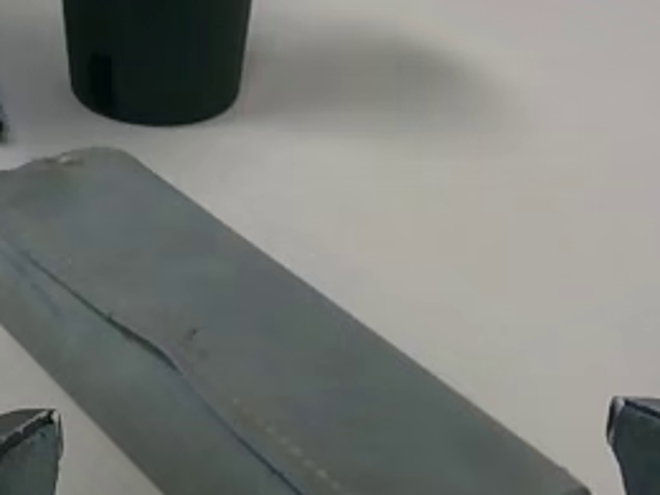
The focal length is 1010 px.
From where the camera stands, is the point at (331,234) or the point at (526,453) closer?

the point at (526,453)

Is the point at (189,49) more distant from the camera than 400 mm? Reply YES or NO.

NO

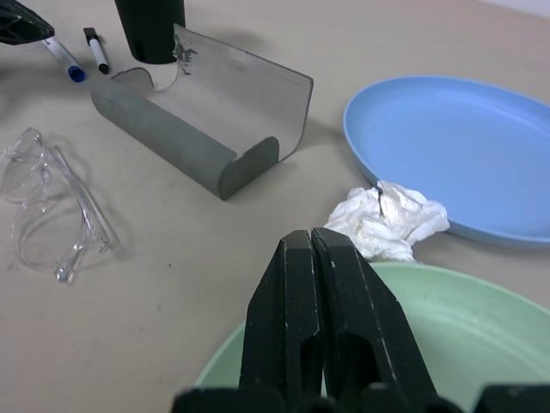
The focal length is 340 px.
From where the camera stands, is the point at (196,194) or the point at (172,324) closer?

the point at (172,324)

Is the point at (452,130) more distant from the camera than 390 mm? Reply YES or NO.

NO

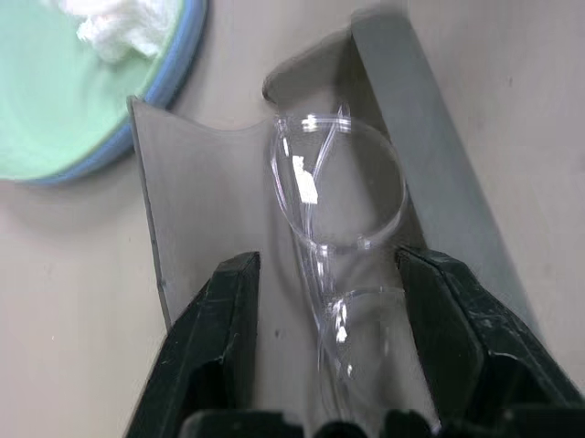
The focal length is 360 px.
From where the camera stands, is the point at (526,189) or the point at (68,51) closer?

the point at (526,189)

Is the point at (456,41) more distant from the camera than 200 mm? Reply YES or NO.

NO

